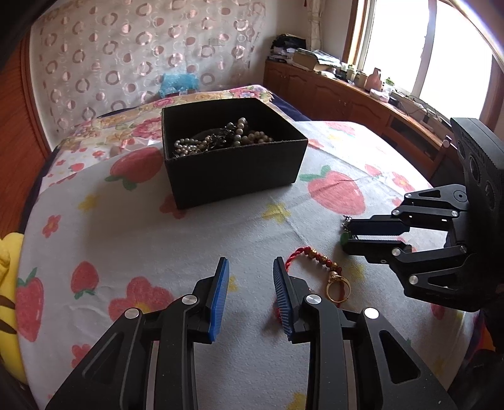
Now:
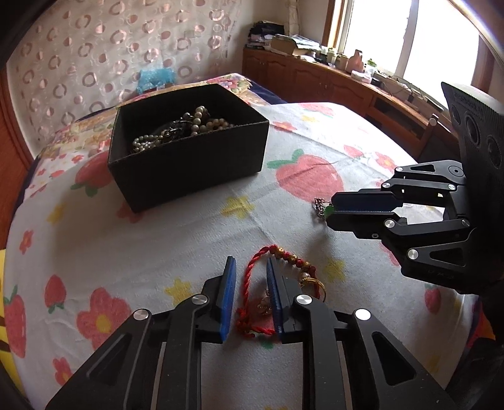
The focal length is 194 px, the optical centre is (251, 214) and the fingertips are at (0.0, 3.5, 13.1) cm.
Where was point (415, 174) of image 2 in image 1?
[422, 200]
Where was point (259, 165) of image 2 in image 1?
[294, 177]
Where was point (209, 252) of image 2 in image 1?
[252, 250]
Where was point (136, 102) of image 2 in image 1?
[179, 107]
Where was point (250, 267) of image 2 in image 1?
[288, 264]
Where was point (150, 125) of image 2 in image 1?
[191, 130]
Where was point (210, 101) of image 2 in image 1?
[251, 114]
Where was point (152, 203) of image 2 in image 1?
[198, 202]
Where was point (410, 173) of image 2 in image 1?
[418, 200]
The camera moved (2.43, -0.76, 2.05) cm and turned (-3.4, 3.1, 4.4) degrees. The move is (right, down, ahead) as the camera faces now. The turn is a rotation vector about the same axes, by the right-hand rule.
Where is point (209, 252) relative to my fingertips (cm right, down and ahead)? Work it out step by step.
In image 1: (252, 250)
Lens distortion: small
With the camera's turn undone = (252, 250) rotated by (3.4, -3.1, -4.4) degrees = (244, 238)
Disparity in x = 244 − 209 = 35 px
Pixels from centre = 244 − 251 = -7 px
Depth = (focal length × move right − pixels from centre × move ahead) / disparity = (194 × 2.43 − (-7) × 2.05) / 35 = (471.42 − (-14.35)) / 35 = 485.77 / 35 = 13.9 cm
Right of the camera = (x − centre x) × depth / focal length = (209 − 251) × 13.9 / 194 = -3.0 cm
Down from the camera = (y − centre y) × depth / focal length = (252 − 214) × 13.9 / 194 = 2.7 cm
Offset = (right, down, depth) − fingertips = (-3.0, 2.7, 13.9) − (0.0, 3.5, 13.1) = (-3.0, -0.8, 0.8) cm
Between the fingers? maybe
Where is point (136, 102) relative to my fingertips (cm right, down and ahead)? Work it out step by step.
In image 1: (179, 107)
Lens distortion: too large to triangulate
Depth ≈ 16.8 cm
Right of the camera ≈ -13.4 cm
Down from the camera ≈ -12.9 cm
Offset = (right, down, depth) − fingertips = (-13.4, -12.9, 16.8) − (0.0, 3.5, 13.1) = (-13.4, -16.4, 3.7) cm
Between the fingers? no
